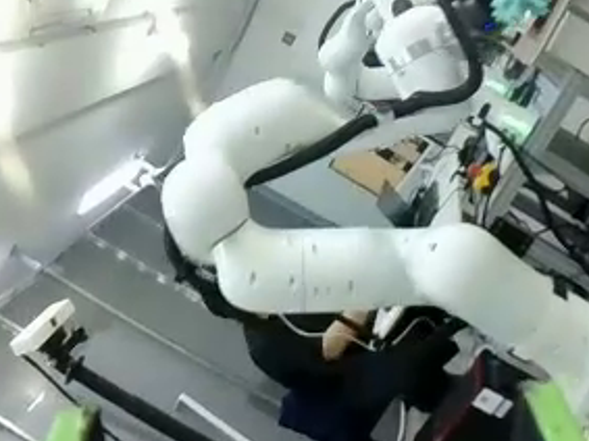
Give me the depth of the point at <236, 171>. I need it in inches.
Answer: Roughly 39.6 inches.
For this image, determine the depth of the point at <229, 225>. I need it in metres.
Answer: Roughly 0.976 metres.
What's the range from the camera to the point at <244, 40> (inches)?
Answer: Roughly 250.9 inches.
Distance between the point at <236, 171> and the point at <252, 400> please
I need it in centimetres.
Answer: Roughly 346.1 centimetres.
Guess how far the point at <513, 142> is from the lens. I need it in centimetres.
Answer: Roughly 233.4 centimetres.
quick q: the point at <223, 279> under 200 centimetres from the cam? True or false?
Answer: True.
